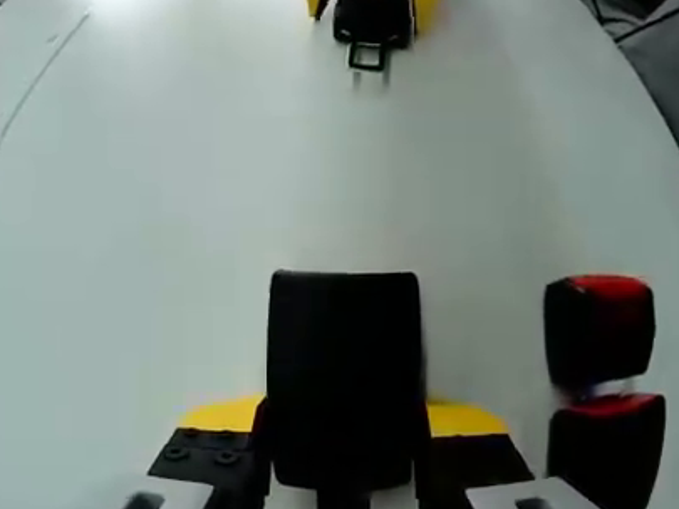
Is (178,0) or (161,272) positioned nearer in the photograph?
(161,272)

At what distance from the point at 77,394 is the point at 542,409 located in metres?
0.205

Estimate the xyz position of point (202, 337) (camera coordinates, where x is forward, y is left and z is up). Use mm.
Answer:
(134, 56, -34)

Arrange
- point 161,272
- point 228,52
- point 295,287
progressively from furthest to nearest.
1. point 228,52
2. point 161,272
3. point 295,287

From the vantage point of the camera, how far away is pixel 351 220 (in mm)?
153

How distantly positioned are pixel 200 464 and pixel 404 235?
0.384 feet

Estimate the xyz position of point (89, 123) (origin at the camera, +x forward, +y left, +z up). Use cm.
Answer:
(18.0, 16.5, 8.4)

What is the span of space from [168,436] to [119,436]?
2.5 centimetres

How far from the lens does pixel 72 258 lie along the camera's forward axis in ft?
0.479

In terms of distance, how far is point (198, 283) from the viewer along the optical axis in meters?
0.143

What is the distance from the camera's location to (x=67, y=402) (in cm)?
12.0

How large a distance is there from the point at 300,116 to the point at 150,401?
0.155m

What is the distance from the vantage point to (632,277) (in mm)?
142

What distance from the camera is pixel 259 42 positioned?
20.1 cm

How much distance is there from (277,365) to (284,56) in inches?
7.20

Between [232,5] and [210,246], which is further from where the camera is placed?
[232,5]

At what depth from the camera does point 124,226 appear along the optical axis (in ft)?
0.499

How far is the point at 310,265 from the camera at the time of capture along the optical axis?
146 millimetres

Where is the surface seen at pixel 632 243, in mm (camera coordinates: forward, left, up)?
(148, -163, 3)

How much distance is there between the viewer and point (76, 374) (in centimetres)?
12.6

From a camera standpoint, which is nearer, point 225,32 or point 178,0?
point 225,32

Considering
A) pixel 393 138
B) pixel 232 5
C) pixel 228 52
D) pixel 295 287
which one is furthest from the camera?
pixel 232 5

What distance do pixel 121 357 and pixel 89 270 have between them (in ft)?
0.159
